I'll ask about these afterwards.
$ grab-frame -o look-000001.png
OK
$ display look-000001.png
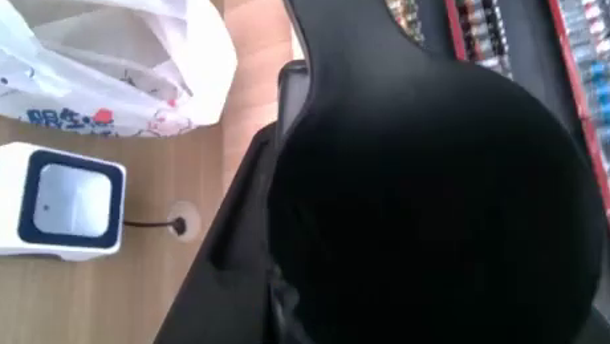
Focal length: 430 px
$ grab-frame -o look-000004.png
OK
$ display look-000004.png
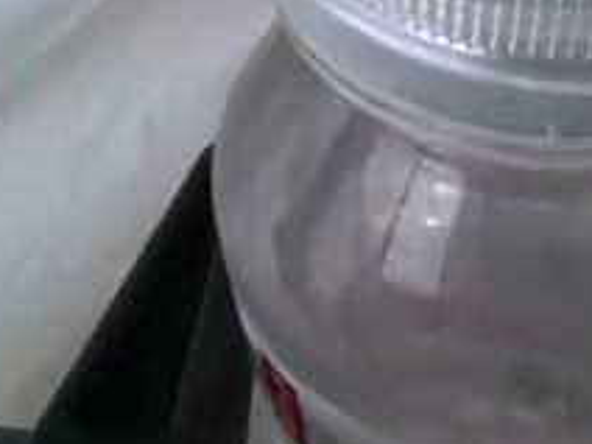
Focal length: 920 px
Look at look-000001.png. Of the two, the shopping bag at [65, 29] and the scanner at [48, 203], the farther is the shopping bag.
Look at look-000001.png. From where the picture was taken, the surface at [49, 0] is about 45 centimeters away.
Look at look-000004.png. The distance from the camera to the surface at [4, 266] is 21 centimeters.
